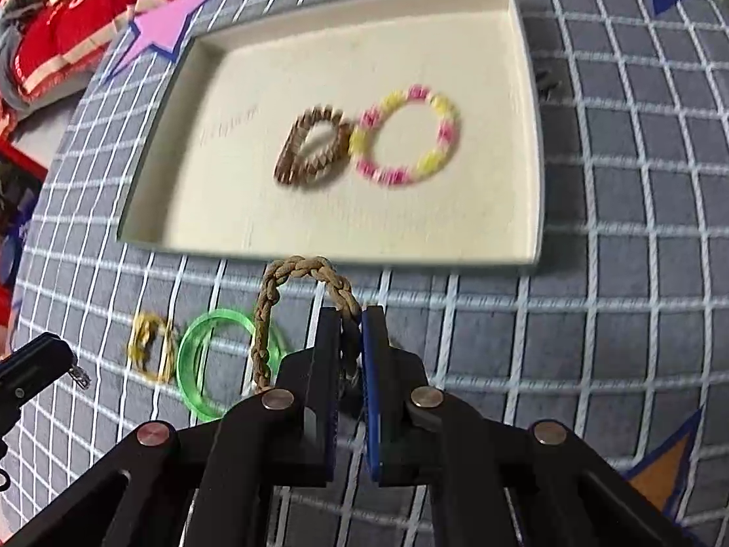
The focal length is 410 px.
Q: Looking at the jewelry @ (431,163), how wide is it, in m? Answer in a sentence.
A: The jewelry @ (431,163) is roughly 0.075 meters across.
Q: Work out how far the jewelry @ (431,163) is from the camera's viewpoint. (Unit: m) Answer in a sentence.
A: The range from the camera to the jewelry @ (431,163) is 0.237 meters.
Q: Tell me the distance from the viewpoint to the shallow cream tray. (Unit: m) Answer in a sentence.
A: The camera is separated from the shallow cream tray by 0.303 meters.
